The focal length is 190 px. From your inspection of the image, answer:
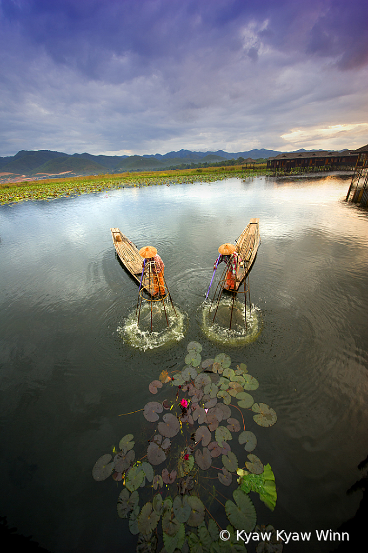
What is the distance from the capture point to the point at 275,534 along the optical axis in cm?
364

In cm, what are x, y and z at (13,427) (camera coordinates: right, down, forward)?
(-499, 441, 554)

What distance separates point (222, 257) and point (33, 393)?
8196 millimetres

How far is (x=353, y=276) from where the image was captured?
35.7ft

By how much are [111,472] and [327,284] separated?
39.0 ft

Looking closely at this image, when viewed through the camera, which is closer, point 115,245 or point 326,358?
point 326,358

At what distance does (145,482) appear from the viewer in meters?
4.24

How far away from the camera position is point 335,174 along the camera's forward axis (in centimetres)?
5500

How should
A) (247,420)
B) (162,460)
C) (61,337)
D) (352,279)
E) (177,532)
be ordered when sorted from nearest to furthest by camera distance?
(177,532), (162,460), (247,420), (61,337), (352,279)

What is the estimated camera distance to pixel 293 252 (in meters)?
13.7

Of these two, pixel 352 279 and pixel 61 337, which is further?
pixel 352 279

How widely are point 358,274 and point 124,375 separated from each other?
13.5 m

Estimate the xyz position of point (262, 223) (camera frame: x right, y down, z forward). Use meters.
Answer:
(8.20, -5.55, 19.84)

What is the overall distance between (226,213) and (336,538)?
2364 cm

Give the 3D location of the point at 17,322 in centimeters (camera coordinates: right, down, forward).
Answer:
(-779, 218, 888)

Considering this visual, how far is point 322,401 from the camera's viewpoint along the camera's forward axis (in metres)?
5.69

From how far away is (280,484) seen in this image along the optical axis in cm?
424

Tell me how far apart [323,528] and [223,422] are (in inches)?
94.8

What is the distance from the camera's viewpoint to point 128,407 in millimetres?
5770

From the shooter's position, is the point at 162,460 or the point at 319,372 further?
the point at 319,372

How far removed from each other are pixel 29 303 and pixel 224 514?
11501 mm

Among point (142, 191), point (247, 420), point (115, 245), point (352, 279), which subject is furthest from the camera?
point (142, 191)

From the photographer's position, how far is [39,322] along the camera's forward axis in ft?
29.2
